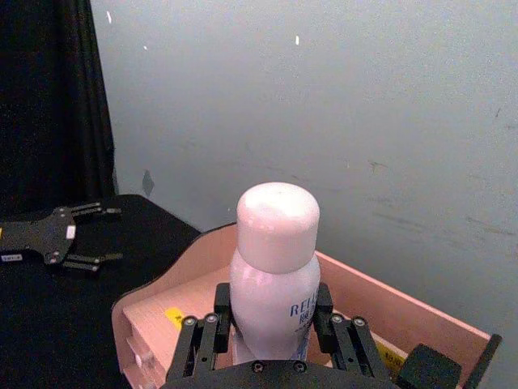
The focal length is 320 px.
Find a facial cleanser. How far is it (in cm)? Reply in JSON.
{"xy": [274, 284], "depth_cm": 12.4}
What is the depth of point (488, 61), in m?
0.277
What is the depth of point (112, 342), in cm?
38.8
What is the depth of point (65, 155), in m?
0.903
